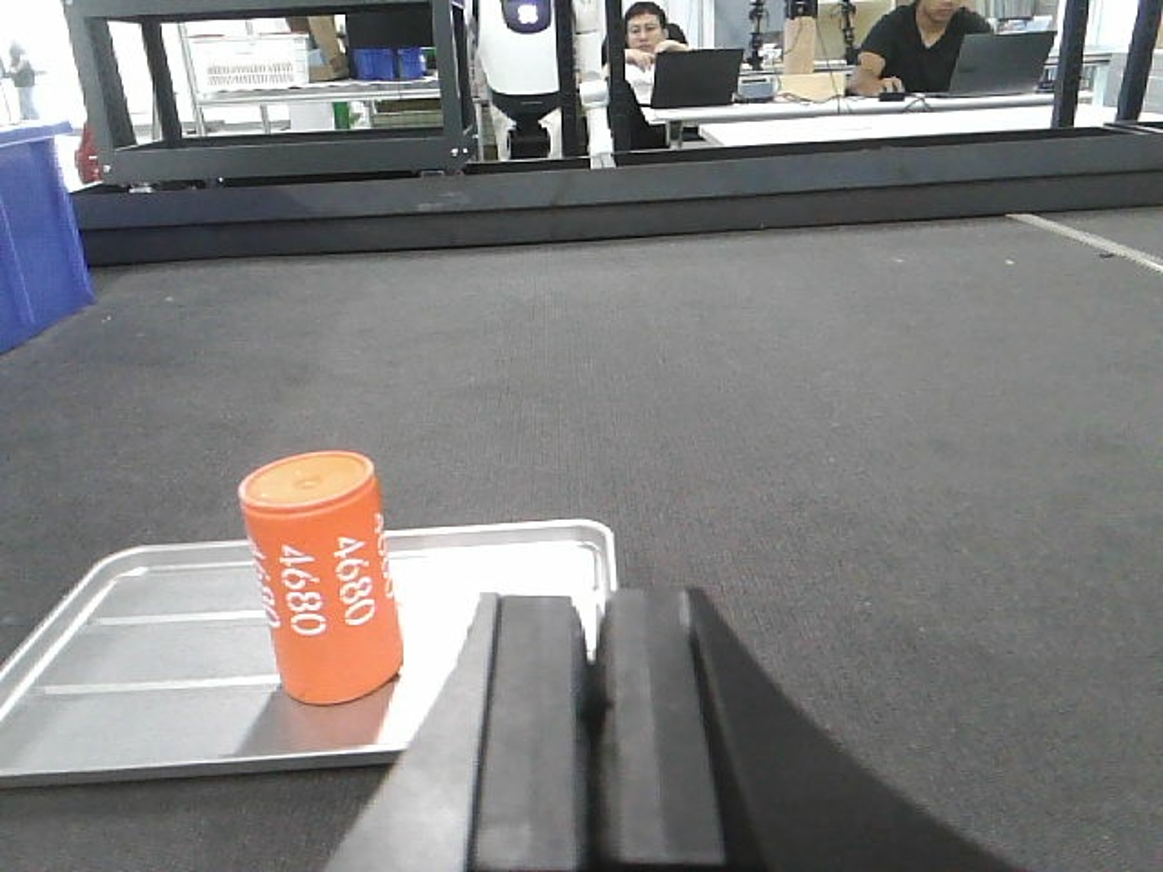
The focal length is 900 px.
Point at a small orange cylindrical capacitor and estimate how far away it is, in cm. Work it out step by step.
Position in the image: (318, 578)
Endpoints: (300, 455), (356, 698)
Size in the image = sqrt((356 - 300)^2 + (698 - 455)^2) = 249 px
Physical size ≈ 8.9 cm
Depth = focal length * physical size / size in the image = 900 * 8.9 / 249 = 32.2 cm
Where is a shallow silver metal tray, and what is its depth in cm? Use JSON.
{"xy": [126, 682], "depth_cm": 34.2}
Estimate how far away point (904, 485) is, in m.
0.455
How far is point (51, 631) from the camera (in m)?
0.365
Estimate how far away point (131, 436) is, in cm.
56.8
